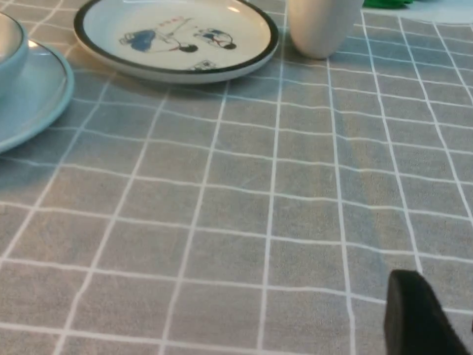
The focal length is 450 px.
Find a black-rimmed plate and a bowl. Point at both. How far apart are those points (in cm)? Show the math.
Black-rimmed plate: at (173, 41), depth ≈ 44.1 cm
Bowl: at (2, 31), depth ≈ 33.1 cm
Gap across the image ≈ 10.2 cm
Depth gap = 44.1 − 33.1 = 11.0 cm
Total distance = √(gap across the image² + depth gap²) = √(10.2² + 11.0²) = 15.0 cm
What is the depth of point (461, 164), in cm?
37.2
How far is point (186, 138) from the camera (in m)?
0.344
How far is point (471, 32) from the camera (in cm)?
58.0
